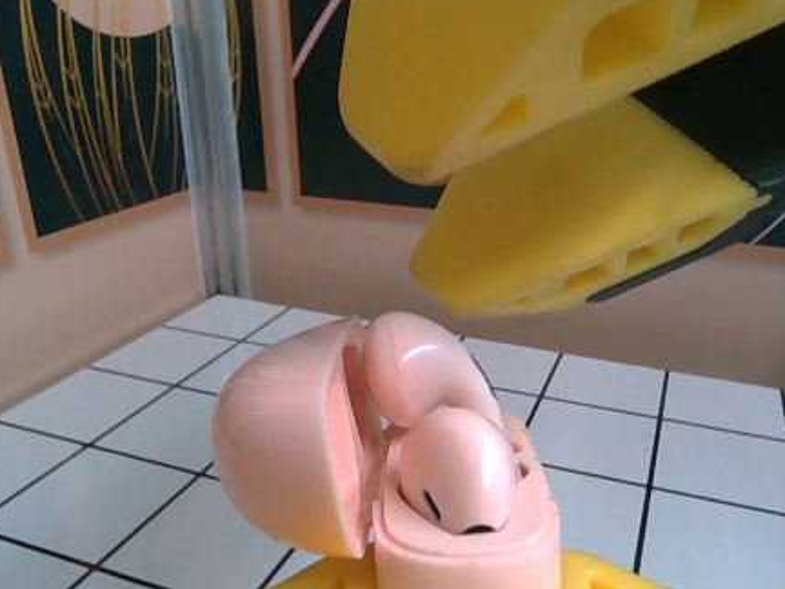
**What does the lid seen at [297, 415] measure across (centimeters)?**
Close to 1.9 centimeters.

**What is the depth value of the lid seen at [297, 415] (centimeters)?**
Close to 7.2 centimeters.

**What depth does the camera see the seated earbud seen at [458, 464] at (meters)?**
The camera is 0.074 meters from the seated earbud seen at [458, 464].

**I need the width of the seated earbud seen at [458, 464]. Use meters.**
Looks like 0.012 meters.

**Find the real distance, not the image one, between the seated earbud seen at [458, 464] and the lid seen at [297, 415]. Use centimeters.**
Best guess: 1.7 centimeters.

